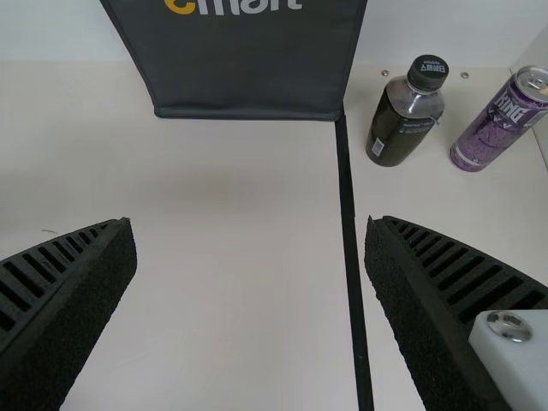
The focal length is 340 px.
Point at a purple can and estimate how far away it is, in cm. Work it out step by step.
Position in the image: (505, 120)
Edge pixels: (487, 105), (521, 134)
Size in the image = √((521 − 487)² + (134 − 105)²) = 45 px
Physical size ≈ 5.5 cm
Distance = focal length × physical size ÷ size in the image = 340 × 5.5 ÷ 45 = 41.6 cm
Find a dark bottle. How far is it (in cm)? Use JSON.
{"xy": [407, 116], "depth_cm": 39.7}
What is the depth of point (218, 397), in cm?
37.9
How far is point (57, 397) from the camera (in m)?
0.07
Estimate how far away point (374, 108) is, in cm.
55.8
